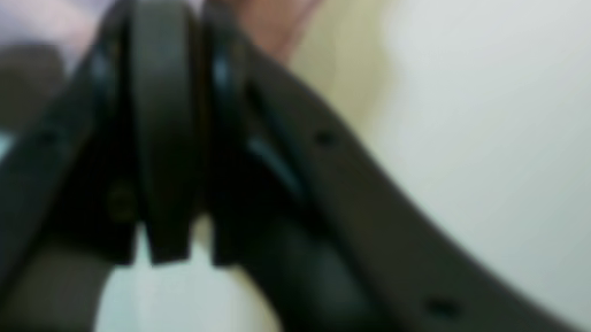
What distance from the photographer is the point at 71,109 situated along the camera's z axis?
8.6 centimetres

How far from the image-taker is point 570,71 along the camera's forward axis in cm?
17.6

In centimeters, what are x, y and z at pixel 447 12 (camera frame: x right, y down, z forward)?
(3.8, -4.0, 16.6)

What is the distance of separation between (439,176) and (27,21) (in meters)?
0.106

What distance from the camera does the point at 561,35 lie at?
175 millimetres

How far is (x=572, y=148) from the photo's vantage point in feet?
0.577

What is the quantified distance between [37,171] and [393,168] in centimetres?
10.4

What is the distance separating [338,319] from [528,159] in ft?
0.378

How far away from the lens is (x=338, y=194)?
0.075 meters

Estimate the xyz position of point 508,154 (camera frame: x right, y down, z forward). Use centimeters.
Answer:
(5.3, -0.4, 17.1)

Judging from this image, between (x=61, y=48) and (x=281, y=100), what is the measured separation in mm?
57

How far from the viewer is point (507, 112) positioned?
17.1 cm

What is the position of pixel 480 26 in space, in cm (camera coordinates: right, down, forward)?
(4.6, -3.6, 16.9)

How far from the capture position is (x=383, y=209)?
0.244ft

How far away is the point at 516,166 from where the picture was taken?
17.2cm

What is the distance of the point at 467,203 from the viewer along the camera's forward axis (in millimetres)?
168

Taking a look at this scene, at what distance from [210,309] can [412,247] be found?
0.091 meters
